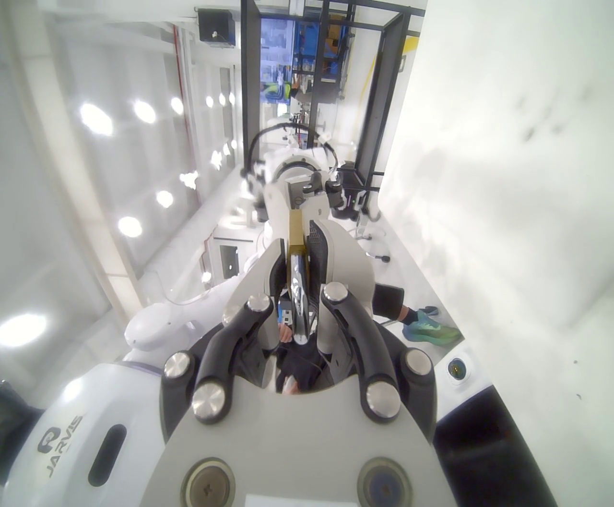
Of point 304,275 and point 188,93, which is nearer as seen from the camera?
point 304,275

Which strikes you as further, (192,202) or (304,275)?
(192,202)

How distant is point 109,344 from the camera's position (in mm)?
2711

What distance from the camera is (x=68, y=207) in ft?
7.75

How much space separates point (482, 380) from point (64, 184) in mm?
3643

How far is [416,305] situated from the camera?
1.41m

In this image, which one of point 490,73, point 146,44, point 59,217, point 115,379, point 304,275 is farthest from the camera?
point 146,44

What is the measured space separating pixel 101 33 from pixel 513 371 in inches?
176.88

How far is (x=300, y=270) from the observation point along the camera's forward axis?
0.393ft

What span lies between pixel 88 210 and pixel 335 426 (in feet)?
11.25

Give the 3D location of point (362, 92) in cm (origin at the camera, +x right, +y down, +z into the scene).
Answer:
(65.8, -172.7, 256.8)

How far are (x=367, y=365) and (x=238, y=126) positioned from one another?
20.101 feet

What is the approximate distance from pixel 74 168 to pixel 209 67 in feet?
10.92

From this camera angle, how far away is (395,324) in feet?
4.04

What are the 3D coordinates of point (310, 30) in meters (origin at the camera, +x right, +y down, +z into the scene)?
(0.078, -3.014, 3.106)

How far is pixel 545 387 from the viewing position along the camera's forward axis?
15.5 centimetres

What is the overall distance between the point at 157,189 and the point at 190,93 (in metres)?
1.86

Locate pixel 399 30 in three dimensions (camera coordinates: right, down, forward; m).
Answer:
(0.419, -0.944, 0.962)

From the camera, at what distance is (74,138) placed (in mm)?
2230

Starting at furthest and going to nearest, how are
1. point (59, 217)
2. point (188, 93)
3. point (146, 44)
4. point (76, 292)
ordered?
point (188, 93)
point (146, 44)
point (76, 292)
point (59, 217)

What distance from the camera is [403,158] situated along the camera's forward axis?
0.43 metres

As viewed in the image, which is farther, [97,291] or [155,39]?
[155,39]

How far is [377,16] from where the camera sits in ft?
6.85
